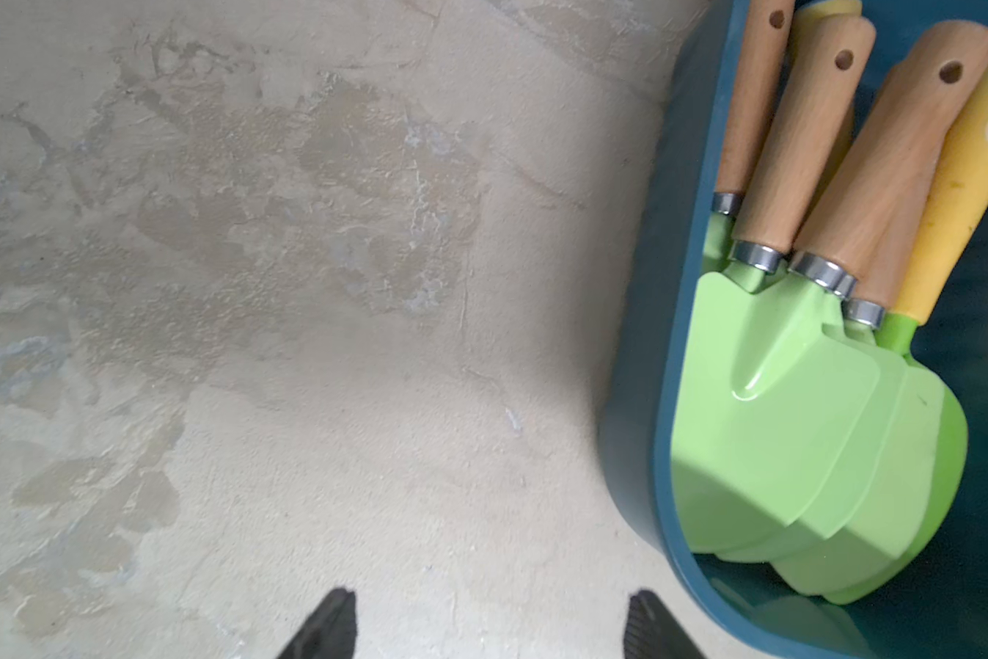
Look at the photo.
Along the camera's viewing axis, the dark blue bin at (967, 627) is 6.6 in out.
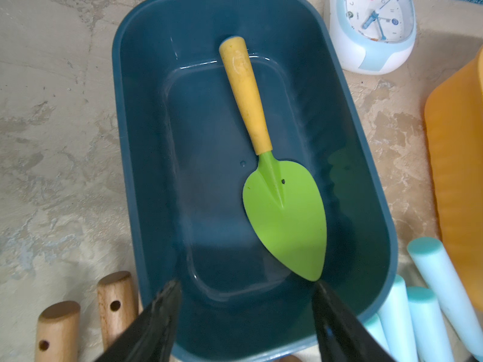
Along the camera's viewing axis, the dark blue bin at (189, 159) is 7.7 in out.
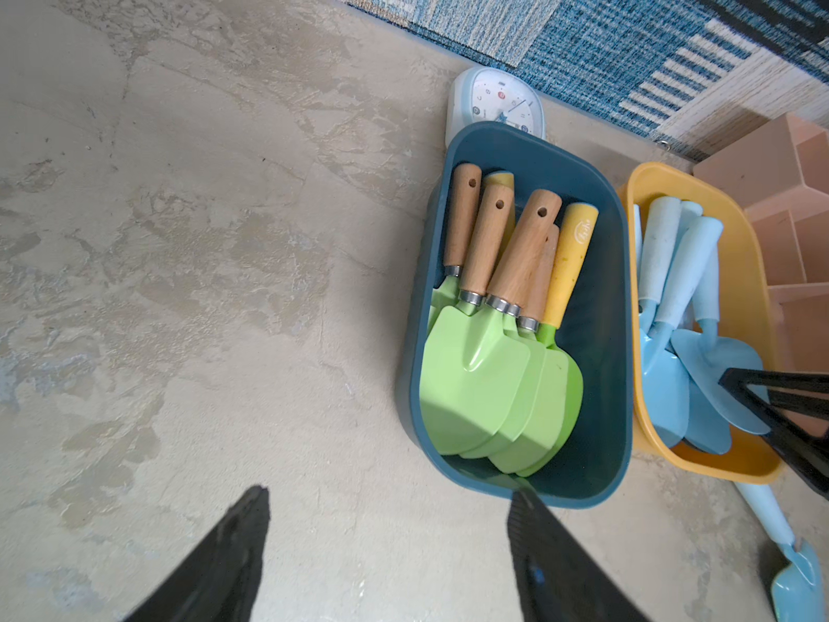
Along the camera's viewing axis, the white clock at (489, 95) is 12.5 in out.
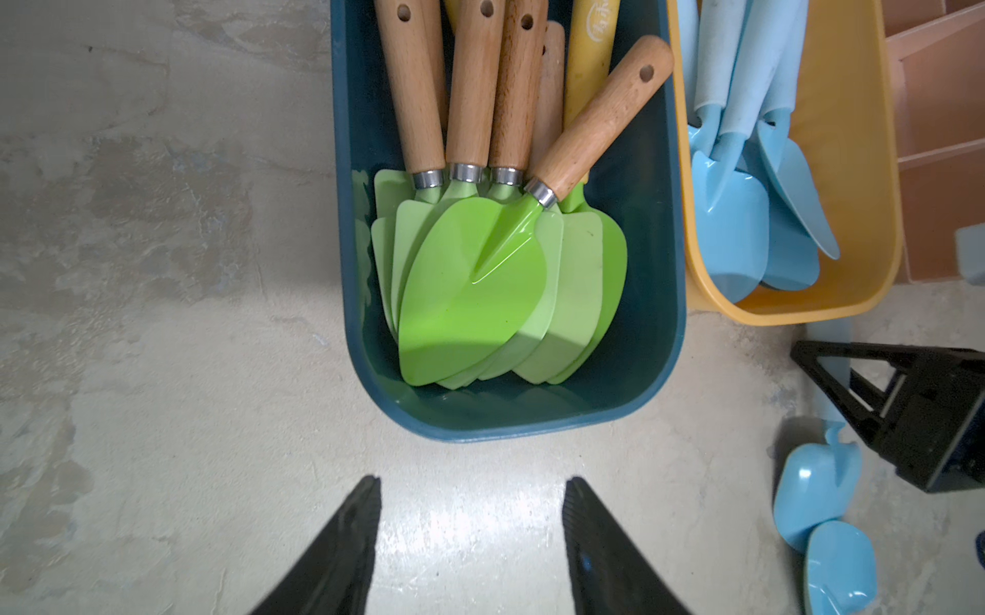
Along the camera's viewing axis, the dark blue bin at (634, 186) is 7.8 in out.
